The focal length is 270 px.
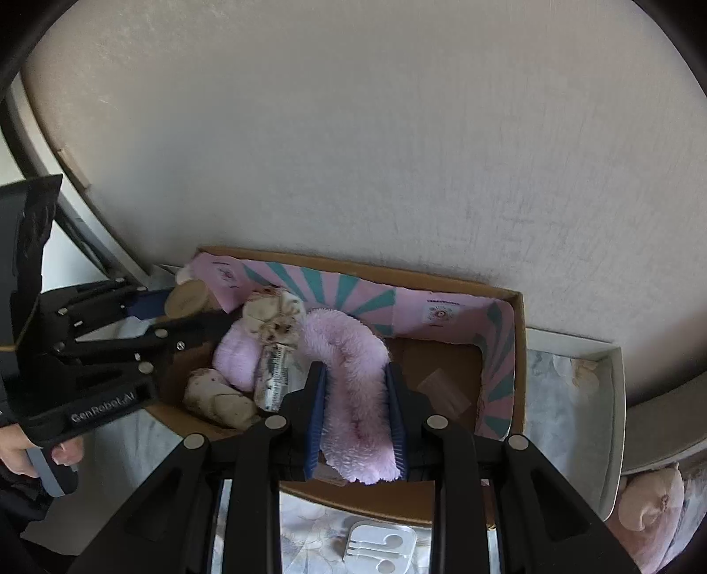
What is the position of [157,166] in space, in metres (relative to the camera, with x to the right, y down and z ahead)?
(-0.174, -0.116, 0.175)

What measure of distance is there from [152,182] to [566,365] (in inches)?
18.73

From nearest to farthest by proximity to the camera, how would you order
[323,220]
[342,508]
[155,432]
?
[342,508] < [323,220] < [155,432]

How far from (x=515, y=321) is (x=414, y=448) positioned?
0.491 feet

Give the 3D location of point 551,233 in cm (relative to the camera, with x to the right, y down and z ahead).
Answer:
(13.1, -4.1, 14.1)

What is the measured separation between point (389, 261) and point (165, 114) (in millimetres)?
217

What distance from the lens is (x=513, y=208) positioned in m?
0.140

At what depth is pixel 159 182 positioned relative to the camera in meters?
0.193

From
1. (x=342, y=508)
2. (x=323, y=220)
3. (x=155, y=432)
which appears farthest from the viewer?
(x=155, y=432)

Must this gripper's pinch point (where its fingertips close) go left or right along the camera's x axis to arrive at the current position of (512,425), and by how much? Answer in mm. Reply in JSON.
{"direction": "right", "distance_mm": 98}

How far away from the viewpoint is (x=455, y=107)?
0.347 ft

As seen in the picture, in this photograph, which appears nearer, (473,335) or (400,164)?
(400,164)

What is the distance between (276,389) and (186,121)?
9.06 inches

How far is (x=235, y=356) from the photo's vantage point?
0.813ft

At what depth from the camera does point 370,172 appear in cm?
15.5

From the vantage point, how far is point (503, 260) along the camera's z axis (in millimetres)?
174

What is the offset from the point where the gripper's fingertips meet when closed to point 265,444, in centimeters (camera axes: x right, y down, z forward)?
(-2.5, 0.5, -6.4)

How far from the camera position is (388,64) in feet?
0.316

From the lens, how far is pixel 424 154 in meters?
0.134

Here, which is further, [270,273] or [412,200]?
[270,273]

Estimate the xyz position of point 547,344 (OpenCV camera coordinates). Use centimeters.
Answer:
(20.5, 5.1, 23.0)

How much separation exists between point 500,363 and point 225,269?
0.869 feet

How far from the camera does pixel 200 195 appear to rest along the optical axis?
19.7 cm

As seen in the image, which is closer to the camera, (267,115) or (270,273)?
(267,115)

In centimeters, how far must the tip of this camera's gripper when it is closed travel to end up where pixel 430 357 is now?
15.2

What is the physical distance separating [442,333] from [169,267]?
37.0 centimetres

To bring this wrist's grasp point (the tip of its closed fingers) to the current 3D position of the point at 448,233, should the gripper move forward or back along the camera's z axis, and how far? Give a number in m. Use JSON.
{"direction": "forward", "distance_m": 0.045}
